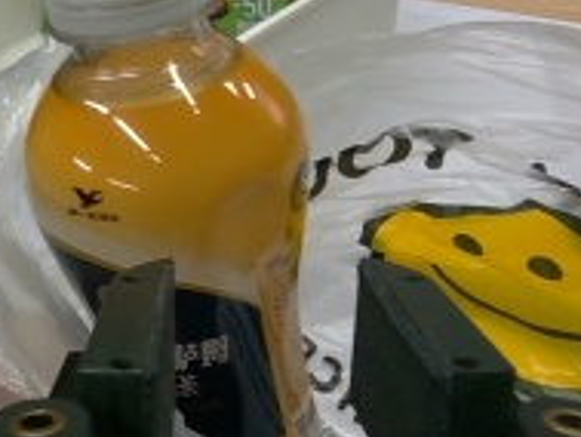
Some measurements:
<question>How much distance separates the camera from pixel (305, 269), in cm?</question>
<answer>about 27.0 cm</answer>
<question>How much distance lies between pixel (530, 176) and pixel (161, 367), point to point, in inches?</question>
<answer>about 7.2 in</answer>
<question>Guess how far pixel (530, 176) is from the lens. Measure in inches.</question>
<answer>about 9.0 in</answer>
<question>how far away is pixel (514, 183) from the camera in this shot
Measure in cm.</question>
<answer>about 23.2 cm</answer>
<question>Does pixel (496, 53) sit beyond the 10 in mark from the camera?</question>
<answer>no</answer>
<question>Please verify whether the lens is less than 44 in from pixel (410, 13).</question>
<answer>yes</answer>
